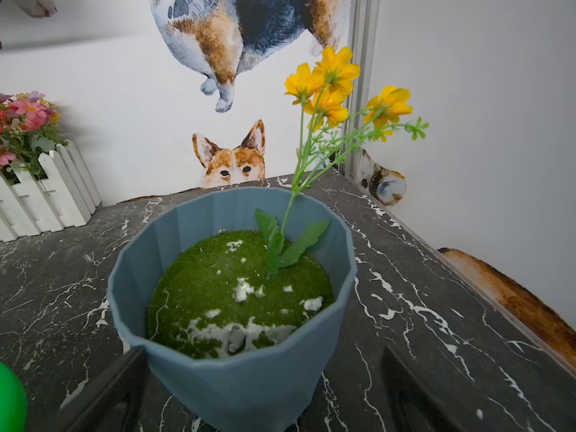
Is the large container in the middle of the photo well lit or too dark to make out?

Well lit, clearly visible

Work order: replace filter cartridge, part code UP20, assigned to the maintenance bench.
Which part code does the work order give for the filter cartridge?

The work order gives part code UP20.

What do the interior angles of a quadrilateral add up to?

360 degrees

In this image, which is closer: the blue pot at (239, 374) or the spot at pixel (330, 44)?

the blue pot at (239, 374)

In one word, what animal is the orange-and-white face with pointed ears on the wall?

Dog

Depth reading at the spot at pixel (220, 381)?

10.0 centimeters

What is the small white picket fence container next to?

It is next to the wall with the animal pictures, at the back of the dark marbled surface.

